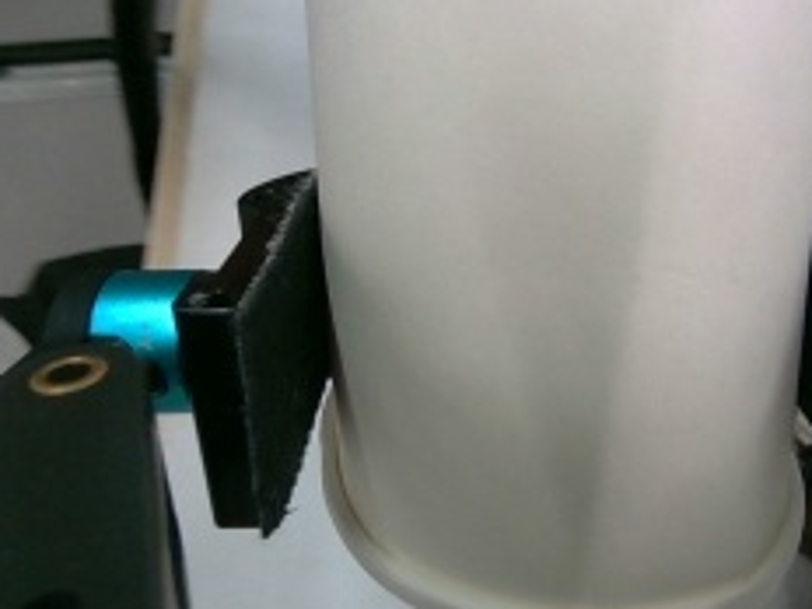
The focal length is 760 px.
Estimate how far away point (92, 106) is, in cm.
118.2
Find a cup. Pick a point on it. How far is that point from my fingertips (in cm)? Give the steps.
Where the fingertips would meet: at (546, 309), depth ≈ 11.2 cm
Cup: at (568, 162), depth ≈ 7.4 cm
Forward = object depth − fingertip depth = 7.4 − 11.2 = -3.8 cm
Right of the fingertips ≈ -0.1 cm
Down from the fingertips ≈ -1.6 cm
Distance = √(forward² + right² + down²) = √((-3.8)² + (-0.1)² + (-1.6)²) = 4.1 cm
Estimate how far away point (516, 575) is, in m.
0.088
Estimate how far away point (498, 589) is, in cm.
8.9
